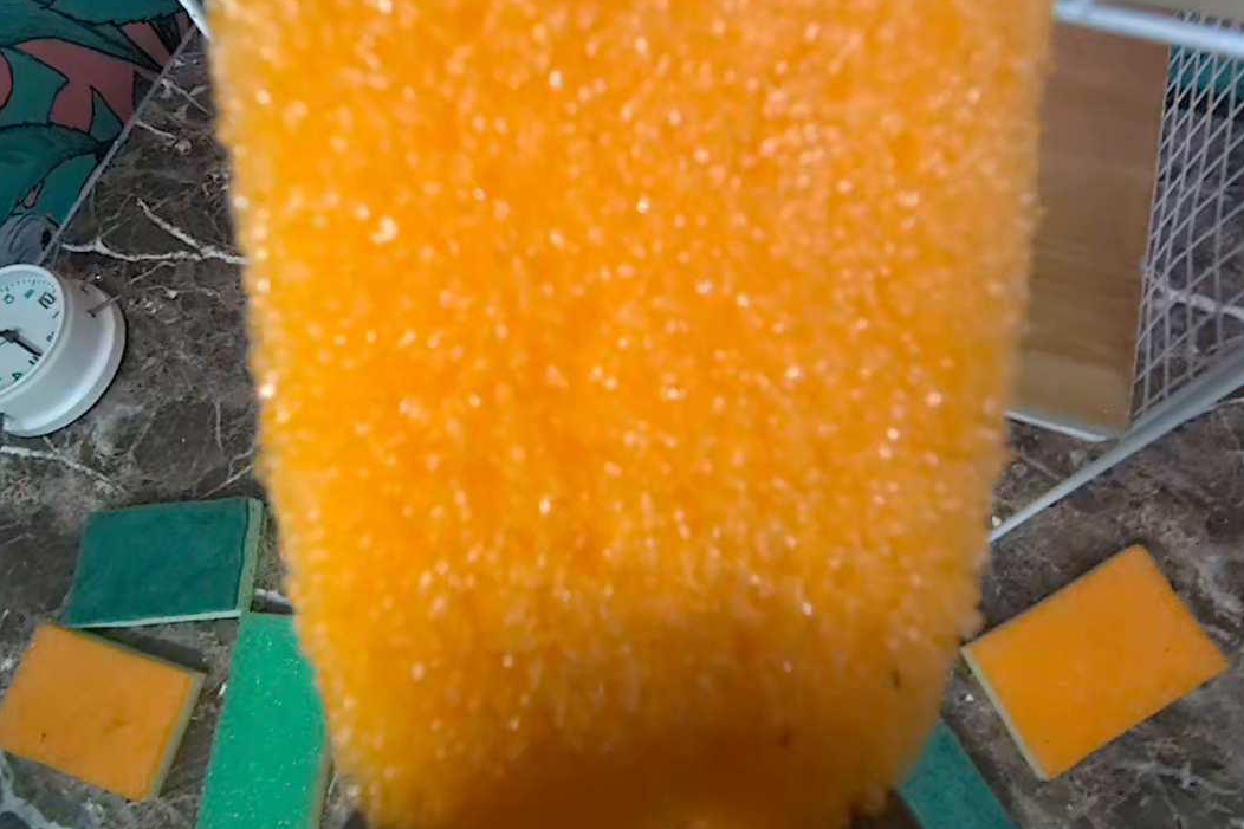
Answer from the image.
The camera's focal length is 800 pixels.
Cropping away the lower part of the picture bit by bit, which of the green sponge @ (172, 558) or the yellow sponge @ (92, 717) is the last to remain?
[A] the green sponge
[B] the yellow sponge
Answer: [A] the green sponge
If the squeezed orange sponge @ (1109, 652) and the green sponge @ (172, 558) traded places in a tray, with the green sponge @ (172, 558) moving to where the squeezed orange sponge @ (1109, 652) is, which way in the image would the green sponge @ (172, 558) move, left or right?
[A] left
[B] right
Answer: [B] right
As a diptych made by cutting this image in two, which panel shows the yellow sponge @ (92, 717), left or right?
[A] left
[B] right
Answer: [A] left
If objects were handed over in order from the top of the image to the bottom, which of the yellow sponge @ (92, 717) or the green sponge @ (172, 558) would be handed over first?
[A] the green sponge
[B] the yellow sponge
Answer: [A] the green sponge
Does nudging the squeezed orange sponge @ (1109, 652) toward the left edge of the picture mean closing in on the green sponge @ (172, 558) sideways?
[A] no
[B] yes
Answer: [B] yes
